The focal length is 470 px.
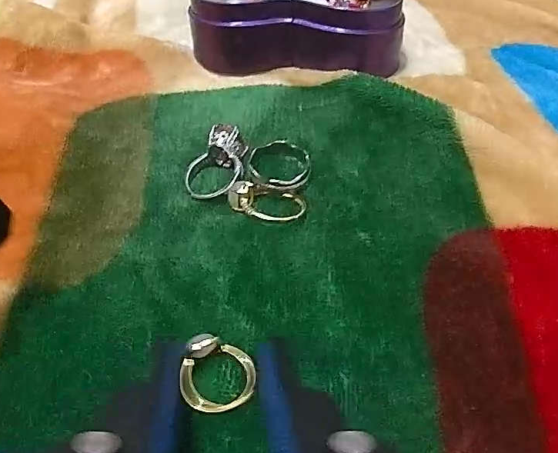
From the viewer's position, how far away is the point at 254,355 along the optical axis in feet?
0.393

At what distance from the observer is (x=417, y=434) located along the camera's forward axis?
0.348 ft

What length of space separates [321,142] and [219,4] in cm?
7.8

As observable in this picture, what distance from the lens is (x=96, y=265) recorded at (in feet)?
0.450

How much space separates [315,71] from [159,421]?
16.3 centimetres

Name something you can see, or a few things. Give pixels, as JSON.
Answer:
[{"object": "gold ring", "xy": [216, 372]}]

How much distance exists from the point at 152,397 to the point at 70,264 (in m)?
0.063

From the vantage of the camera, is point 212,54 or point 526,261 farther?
point 212,54

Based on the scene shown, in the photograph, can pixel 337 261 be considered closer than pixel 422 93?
Yes

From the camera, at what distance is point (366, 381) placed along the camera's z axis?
116mm

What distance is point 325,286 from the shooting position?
0.441ft

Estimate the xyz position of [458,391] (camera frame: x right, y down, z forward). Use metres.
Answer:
(0.048, 0.042, 0.113)

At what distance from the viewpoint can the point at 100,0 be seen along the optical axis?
0.881ft

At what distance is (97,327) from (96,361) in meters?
0.011

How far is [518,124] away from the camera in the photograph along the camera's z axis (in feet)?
0.585

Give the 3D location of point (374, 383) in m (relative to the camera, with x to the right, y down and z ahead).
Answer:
(0.025, 0.039, 0.115)

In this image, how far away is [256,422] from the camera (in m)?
0.108
